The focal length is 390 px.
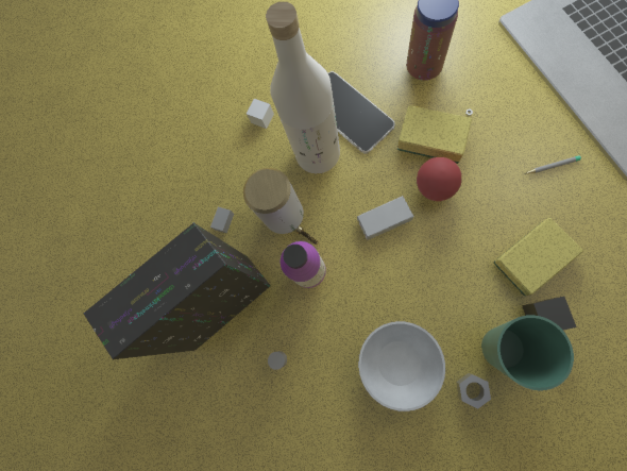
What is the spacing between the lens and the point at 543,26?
2.153ft

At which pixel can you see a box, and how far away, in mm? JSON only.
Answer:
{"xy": [176, 298], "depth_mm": 420}

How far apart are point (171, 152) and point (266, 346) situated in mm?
377

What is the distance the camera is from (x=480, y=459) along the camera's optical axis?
1.733ft

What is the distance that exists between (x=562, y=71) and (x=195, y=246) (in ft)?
2.096

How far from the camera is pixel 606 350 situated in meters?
0.539

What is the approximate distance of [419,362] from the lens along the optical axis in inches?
22.21

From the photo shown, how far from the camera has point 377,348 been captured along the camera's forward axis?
572 mm

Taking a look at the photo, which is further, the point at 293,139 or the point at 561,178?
the point at 561,178

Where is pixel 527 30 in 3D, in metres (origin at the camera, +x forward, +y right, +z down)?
(0.658, 0.365, -0.349)

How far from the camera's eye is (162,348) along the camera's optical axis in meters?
0.494

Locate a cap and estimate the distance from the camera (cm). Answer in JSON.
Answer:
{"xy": [277, 359], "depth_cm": 57.6}

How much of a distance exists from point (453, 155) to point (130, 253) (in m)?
0.552

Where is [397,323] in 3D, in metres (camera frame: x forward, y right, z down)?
(0.548, 0.119, 0.124)

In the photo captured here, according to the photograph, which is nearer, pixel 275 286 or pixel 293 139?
pixel 293 139

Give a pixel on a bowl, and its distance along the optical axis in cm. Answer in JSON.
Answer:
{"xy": [402, 366], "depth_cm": 56.6}

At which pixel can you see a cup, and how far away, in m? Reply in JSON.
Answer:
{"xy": [530, 352], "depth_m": 0.530}

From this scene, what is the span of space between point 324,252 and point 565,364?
35.0cm

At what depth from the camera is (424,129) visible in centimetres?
61.7

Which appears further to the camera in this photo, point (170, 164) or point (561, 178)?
point (170, 164)

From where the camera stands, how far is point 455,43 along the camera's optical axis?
68.3 centimetres
